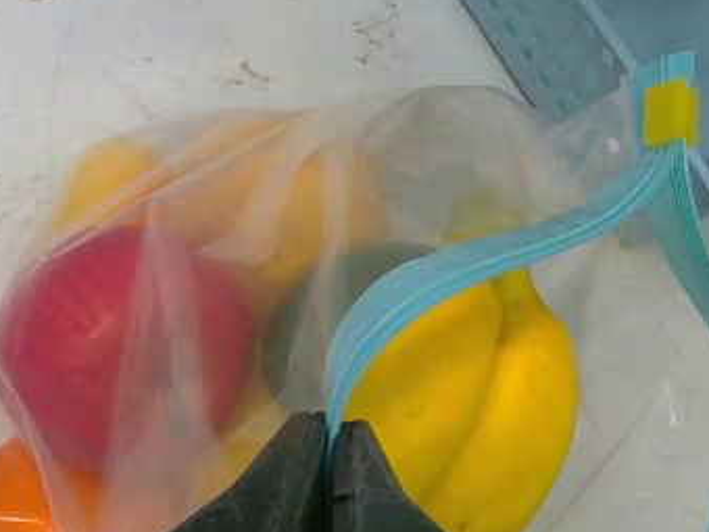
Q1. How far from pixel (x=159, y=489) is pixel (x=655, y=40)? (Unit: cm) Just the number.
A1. 35.4

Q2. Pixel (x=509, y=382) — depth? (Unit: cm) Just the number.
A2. 22.9

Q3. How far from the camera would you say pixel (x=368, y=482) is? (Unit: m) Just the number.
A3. 0.109

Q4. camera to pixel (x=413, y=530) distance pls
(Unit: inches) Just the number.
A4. 3.6

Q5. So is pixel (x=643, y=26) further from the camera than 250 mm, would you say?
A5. Yep

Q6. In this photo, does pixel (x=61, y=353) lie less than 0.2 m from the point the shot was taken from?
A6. Nope

